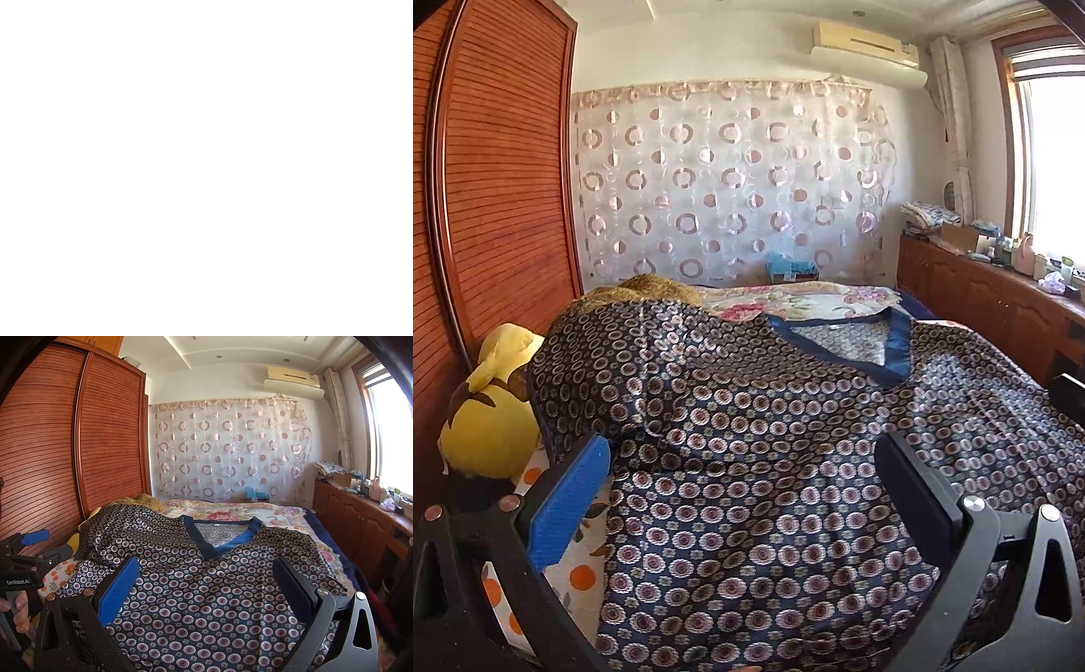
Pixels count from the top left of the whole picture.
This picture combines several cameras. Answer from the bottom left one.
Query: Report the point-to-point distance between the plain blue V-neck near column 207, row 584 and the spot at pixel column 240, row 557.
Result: 102 millimeters.
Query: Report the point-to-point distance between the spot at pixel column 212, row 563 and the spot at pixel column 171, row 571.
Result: 82 millimeters.
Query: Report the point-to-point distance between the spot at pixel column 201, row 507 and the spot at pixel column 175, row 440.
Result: 1185 millimeters.
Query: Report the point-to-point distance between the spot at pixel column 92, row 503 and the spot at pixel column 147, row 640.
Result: 934 millimeters.
